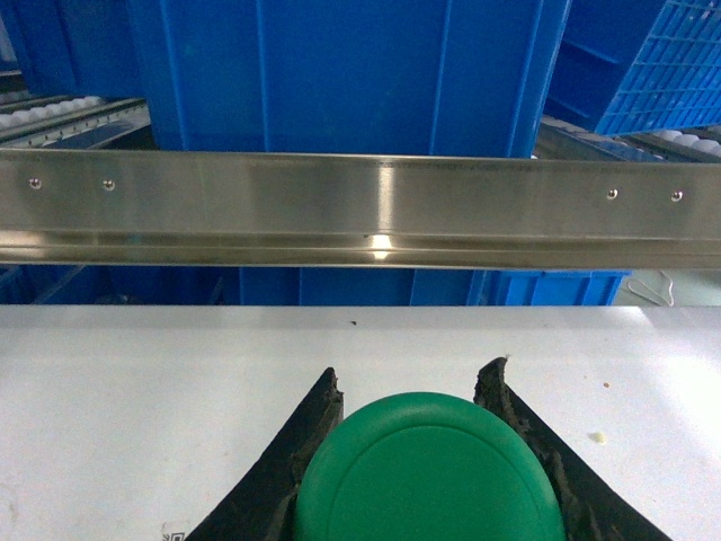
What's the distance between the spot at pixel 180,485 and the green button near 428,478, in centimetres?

31.4

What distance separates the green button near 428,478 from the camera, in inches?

2.6

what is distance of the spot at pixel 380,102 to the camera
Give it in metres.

0.353

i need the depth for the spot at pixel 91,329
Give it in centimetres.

43.9

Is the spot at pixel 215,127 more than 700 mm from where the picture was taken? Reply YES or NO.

NO

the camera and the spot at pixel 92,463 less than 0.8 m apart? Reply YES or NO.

YES

